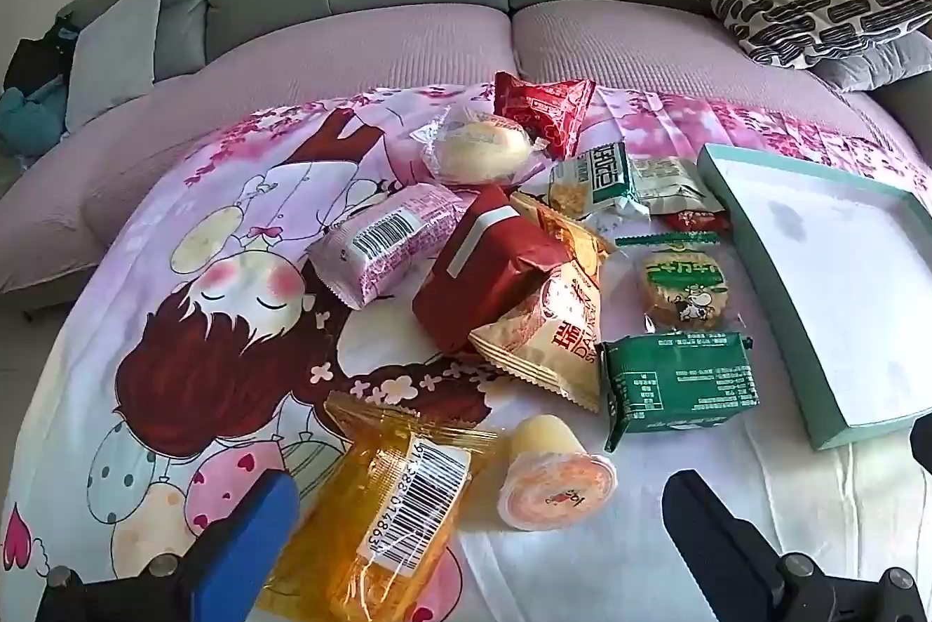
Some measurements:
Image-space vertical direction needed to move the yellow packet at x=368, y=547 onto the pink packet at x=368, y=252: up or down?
up

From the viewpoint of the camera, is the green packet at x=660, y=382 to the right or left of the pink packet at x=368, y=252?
right

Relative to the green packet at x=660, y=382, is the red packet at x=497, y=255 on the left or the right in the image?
left

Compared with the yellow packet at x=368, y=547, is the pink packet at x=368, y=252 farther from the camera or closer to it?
farther

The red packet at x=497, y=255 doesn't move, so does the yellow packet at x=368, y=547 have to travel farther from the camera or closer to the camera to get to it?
farther

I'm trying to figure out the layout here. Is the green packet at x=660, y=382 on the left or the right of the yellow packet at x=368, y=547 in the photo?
right

